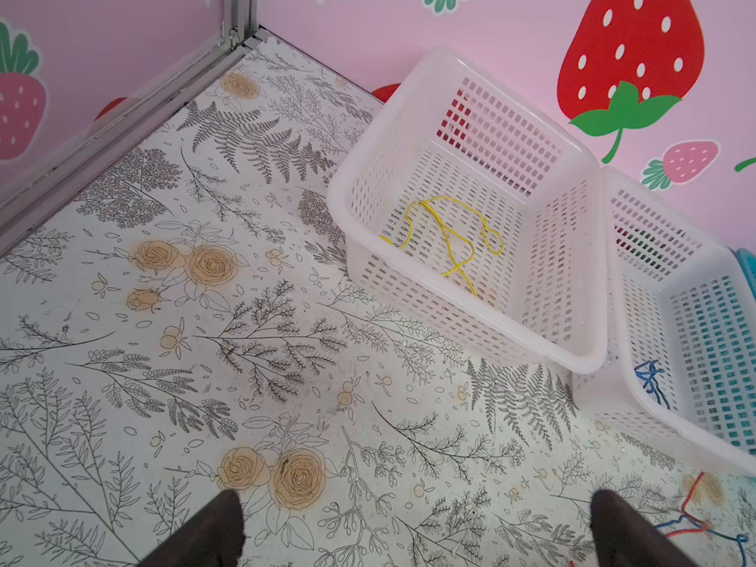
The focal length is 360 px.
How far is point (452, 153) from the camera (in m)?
0.52
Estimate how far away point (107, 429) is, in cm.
23.2
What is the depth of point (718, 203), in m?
0.57
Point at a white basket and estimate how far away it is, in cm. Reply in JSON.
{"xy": [457, 138], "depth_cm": 51.5}
